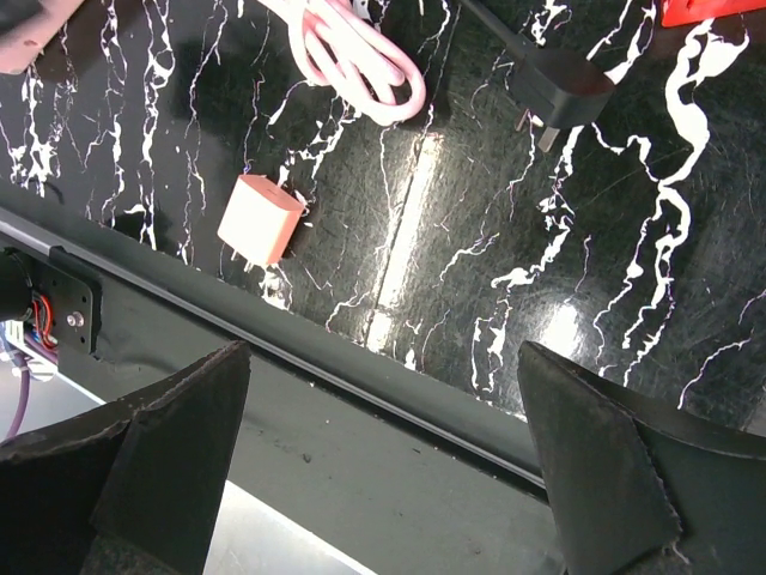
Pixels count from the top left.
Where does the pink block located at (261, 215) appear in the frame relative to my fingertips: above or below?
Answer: above
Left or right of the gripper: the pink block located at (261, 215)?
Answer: left
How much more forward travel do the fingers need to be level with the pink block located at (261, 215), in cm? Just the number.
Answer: 13.8
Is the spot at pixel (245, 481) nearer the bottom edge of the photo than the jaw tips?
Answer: yes
